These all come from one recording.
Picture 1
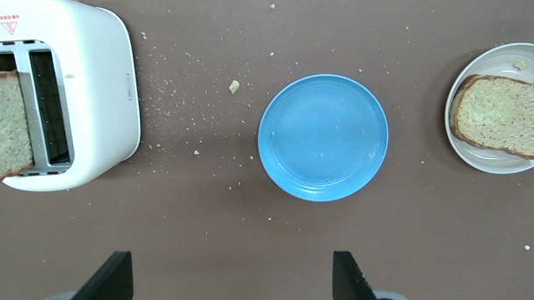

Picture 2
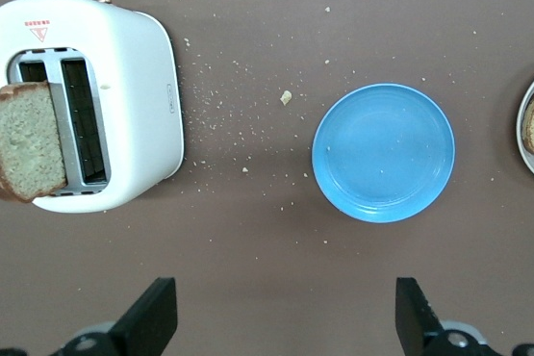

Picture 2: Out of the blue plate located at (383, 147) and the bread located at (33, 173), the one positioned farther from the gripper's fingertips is the blue plate.
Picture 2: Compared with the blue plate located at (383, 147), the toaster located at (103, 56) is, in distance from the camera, closer.
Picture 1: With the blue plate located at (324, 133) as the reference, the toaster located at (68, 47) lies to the left in the picture.
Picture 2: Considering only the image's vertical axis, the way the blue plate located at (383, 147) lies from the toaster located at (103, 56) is down.
